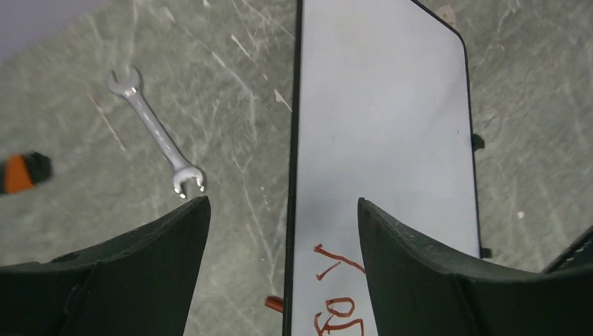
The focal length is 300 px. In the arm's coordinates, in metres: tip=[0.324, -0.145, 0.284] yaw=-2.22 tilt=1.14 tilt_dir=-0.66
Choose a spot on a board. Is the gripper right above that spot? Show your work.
Board: pixel (382, 138)
Spot straight below the gripper: (285, 219)
Error right in the picture ~ 0.093 m
Error up in the picture ~ 0.086 m
Picture right, in the arm's axes = (cos(yaw), sin(yaw)) = (cos(-2.22), sin(-2.22)) = (-0.605, -0.797)
Picture up, in the arm's axes = (-sin(yaw), cos(yaw)) = (0.797, -0.605)
Move = error right * picture right + error up * picture up = 0.093 * (-0.605, -0.797) + 0.086 * (0.797, -0.605) = (0.012, -0.126) m
Target = tip + move = (0.324, -0.145) + (0.012, -0.126) = (0.336, -0.271) m
Distance to move = sqrt(0.012**2 + (-0.126)**2) = 0.127 m
Lined up (within 0.02 m)? 0.127 >= 0.02, so no
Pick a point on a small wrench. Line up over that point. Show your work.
Small wrench: pixel (126, 87)
Spot straight below the gripper: (285, 219)
Error right in the picture ~ -0.237 m
Error up in the picture ~ 0.202 m
Picture right, in the arm's axes = (cos(yaw), sin(yaw)) = (cos(-2.22), sin(-2.22)) = (-0.605, -0.797)
Picture up, in the arm's axes = (-sin(yaw), cos(yaw)) = (0.797, -0.605)
Move = error right * picture right + error up * picture up = -0.237 * (-0.605, -0.797) + 0.202 * (0.797, -0.605) = (0.304, 0.067) m
Target = tip + move = (0.324, -0.145) + (0.304, 0.067) = (0.628, -0.078) m
Distance to move = sqrt(0.304**2 + 0.067**2) = 0.311 m
Lined up before moving (within 0.02 m)? 0.311 >= 0.02, so no
